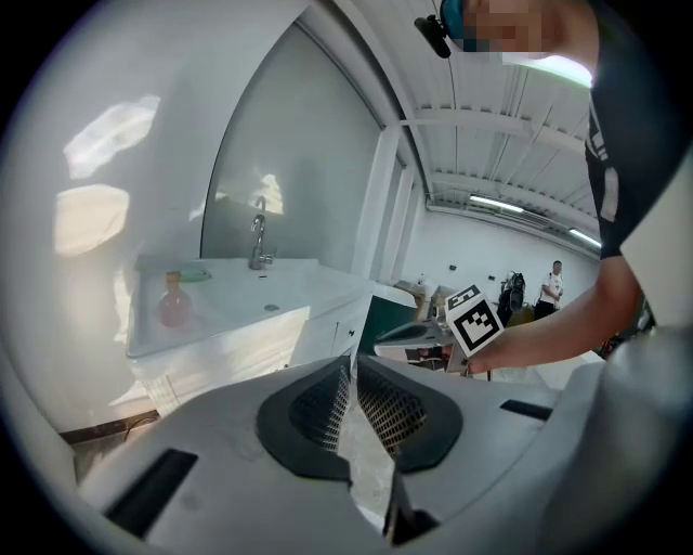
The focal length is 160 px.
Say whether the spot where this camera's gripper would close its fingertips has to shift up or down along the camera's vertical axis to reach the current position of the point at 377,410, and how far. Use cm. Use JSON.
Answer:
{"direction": "down", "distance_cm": 2.6}

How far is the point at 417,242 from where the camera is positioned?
4.234 meters

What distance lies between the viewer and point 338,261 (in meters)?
1.676

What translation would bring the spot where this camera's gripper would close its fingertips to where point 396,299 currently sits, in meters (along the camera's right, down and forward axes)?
(0.366, 0.126, 1.137)

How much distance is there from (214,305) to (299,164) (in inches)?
39.87

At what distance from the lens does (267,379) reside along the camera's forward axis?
0.073 meters

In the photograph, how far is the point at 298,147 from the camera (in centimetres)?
89.2

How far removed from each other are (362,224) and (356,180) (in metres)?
0.501

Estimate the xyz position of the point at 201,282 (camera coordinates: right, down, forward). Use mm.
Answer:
(-508, 19, 455)

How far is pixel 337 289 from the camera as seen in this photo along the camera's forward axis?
26.58 inches

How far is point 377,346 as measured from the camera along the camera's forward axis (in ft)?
0.853

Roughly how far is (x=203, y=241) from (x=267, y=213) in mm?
396

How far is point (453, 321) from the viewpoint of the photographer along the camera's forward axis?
0.189 metres

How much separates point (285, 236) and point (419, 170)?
311.9 cm

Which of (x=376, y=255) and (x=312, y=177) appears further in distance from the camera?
(x=376, y=255)

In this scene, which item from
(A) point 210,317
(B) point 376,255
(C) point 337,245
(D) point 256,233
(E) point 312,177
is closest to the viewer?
(A) point 210,317

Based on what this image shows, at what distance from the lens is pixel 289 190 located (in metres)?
0.956

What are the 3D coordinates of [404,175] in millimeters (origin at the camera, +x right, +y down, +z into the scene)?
(972, -1787, 2527)

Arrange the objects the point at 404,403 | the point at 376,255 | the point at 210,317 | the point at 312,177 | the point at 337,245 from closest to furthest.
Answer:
the point at 404,403 → the point at 210,317 → the point at 312,177 → the point at 337,245 → the point at 376,255

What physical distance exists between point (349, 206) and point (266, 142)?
98.9 centimetres

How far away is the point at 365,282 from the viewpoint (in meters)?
0.915

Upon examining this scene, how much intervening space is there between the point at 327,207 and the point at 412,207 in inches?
104.20

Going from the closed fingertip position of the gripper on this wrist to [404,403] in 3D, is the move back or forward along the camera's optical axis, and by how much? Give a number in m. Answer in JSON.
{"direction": "back", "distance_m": 0.046}

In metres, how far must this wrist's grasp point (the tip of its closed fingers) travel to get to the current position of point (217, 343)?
0.271

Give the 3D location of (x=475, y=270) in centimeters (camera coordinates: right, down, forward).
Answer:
(336.6, -16.9, 371.8)

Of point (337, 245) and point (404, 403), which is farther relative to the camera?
point (337, 245)

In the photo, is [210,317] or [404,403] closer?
[404,403]
